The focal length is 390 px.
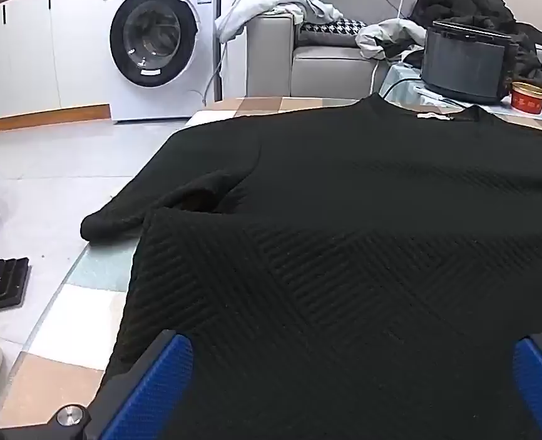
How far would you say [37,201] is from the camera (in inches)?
54.44

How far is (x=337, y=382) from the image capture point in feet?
0.639

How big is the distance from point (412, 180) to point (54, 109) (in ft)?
8.345

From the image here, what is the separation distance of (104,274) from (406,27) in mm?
1701

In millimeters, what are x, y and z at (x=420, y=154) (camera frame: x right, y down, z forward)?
(166, -76, 410)

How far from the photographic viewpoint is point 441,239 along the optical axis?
24.9 cm

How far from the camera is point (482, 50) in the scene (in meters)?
0.933

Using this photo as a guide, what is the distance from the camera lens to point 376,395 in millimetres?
187

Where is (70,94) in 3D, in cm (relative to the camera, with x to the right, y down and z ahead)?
(-131.0, -77.8, 214.5)

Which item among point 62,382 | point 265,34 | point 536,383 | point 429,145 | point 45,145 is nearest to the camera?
point 536,383

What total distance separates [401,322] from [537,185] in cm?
25.5

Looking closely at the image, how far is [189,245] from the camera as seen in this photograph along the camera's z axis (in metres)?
0.230

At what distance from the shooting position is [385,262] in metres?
0.239

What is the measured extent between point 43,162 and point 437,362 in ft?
6.569

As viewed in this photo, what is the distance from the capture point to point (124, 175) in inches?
59.51

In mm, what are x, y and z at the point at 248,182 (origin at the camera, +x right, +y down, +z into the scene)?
(-22, -35, 359)

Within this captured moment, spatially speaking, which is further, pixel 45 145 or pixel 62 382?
pixel 45 145

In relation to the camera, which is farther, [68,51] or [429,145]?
[68,51]

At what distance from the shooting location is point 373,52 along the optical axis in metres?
1.563

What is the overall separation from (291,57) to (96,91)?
4.072 ft

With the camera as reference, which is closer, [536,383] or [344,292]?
[536,383]

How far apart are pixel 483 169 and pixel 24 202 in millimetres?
1626

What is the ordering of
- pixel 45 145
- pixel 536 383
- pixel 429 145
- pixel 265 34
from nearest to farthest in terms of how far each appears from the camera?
pixel 536 383, pixel 429 145, pixel 265 34, pixel 45 145
